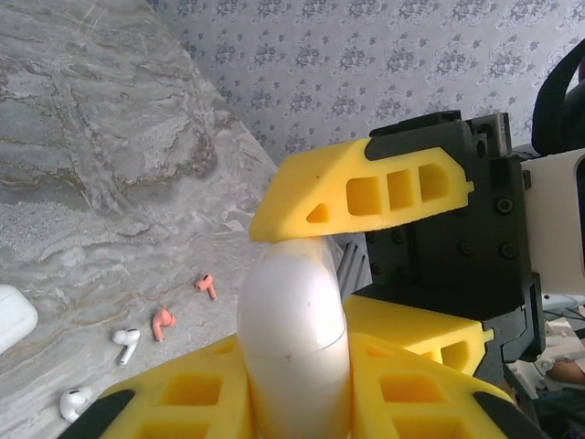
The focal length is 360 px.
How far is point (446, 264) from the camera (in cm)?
14.5
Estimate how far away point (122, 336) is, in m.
0.32
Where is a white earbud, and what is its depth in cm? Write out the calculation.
Position in the image: (126, 337)
Opposite edges: (126, 330), (126, 363)
Apparent size = 363 − 330 = 33 px
Physical size ≈ 2.8 cm
Depth = focal length × physical size ÷ apparent size = 360 × 2.8 ÷ 33 = 30.5 cm
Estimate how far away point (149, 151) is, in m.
0.47
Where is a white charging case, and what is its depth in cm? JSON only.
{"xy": [19, 317], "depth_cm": 25.9}
